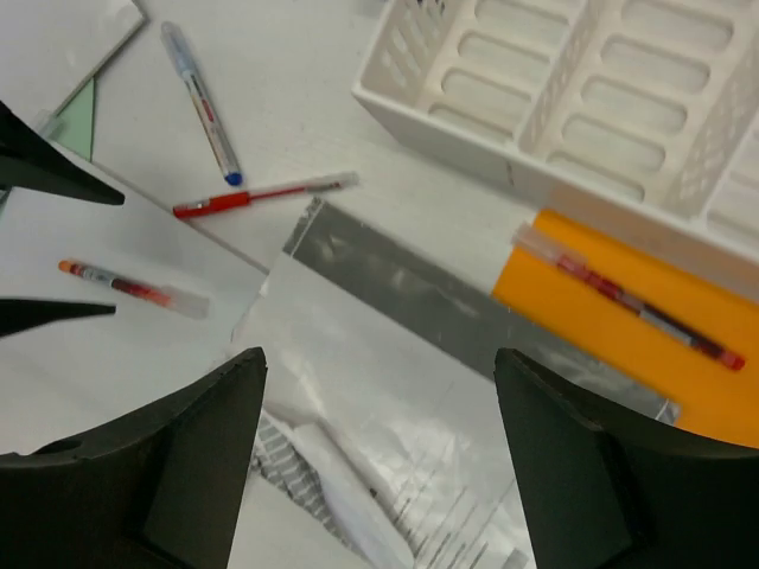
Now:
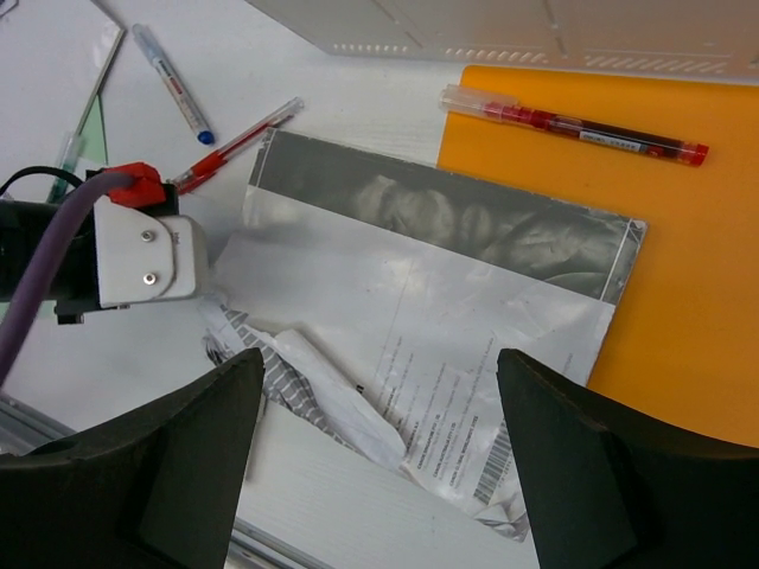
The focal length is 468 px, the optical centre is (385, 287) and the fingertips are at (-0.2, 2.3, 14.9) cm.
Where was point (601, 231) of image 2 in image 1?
[639, 402]
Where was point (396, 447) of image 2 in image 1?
[402, 556]
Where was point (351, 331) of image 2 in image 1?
[375, 434]
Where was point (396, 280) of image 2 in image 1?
[431, 395]
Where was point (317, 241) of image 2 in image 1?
[352, 333]
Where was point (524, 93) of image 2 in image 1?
[594, 255]
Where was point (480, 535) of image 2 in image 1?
out of view
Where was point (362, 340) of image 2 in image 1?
[384, 446]
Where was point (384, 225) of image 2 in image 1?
[428, 338]
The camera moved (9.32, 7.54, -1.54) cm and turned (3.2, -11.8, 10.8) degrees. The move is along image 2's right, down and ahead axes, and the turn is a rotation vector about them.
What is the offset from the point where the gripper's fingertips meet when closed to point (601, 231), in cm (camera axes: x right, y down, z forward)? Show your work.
In image 1: (639, 402)
Lens distortion: small
With the camera's turn undone = (639, 402) rotated by (-3.2, 11.8, -10.8) degrees = (811, 382)
Parallax in x = 811 - 601 = 210 px
Pixels from centre = 811 - 385 = 426 px
Depth = (focal length · move right - pixels from centre · move ahead) / parallax = (468 · 9.32 - 426 · (-1.54)) / 210 = (4361.76 - (-656.04)) / 210 = 5017.8 / 210 = 23.9 cm
Right of the camera = (x - centre x) · depth / focal length = (601 - 385) · 23.9 / 468 = 11.0 cm
Down from the camera = (y - centre y) · depth / focal length = (231 - 287) · 23.9 / 468 = -2.9 cm
Offset = (right, down, depth) - fingertips = (11.0, -2.9, 23.9) - (-0.2, 2.3, 14.9) = (11.2, -5.2, 9.0) cm
Between the fingers? no
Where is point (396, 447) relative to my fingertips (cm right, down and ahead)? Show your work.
In image 1: (402, 556)
Lens distortion: small
With the camera's turn undone = (402, 556) rotated by (-3.2, 11.8, -10.8) degrees = (560, 586)
Parallax in x = 560 - 396 = 164 px
Pixels from centre = 560 - 385 = 175 px
Depth = (focal length · move right - pixels from centre · move ahead) / parallax = (468 · 9.32 - 175 · (-1.54)) / 164 = (4361.76 - (-269.5)) / 164 = 4631.26 / 164 = 28.2 cm
Right of the camera = (x - centre x) · depth / focal length = (396 - 385) · 28.2 / 468 = 0.7 cm
Down from the camera = (y - centre y) · depth / focal length = (447 - 287) · 28.2 / 468 = 9.6 cm
Offset = (right, down, depth) - fingertips = (0.7, 9.6, 28.2) - (-0.2, 2.3, 14.9) = (0.9, 7.3, 13.3) cm
Between the fingers? no
